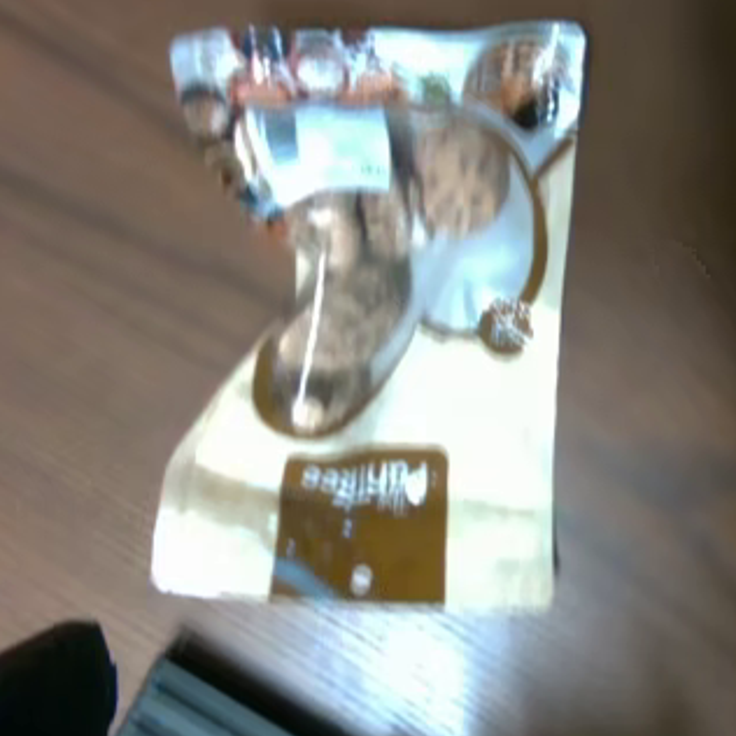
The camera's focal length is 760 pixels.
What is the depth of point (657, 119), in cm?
31.0
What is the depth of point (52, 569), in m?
0.341
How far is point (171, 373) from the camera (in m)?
0.332
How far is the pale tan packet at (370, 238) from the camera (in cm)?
29.2
